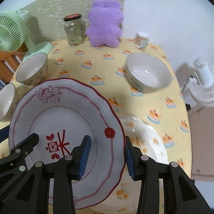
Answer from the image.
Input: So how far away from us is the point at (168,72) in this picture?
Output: around 23.0 centimeters
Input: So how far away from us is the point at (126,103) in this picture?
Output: around 26.2 centimeters
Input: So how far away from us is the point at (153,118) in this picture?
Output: around 24.6 centimeters
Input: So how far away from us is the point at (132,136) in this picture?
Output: around 18.6 centimeters
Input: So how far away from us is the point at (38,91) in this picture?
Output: around 11.7 centimeters
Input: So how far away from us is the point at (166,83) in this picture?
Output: around 21.8 centimeters
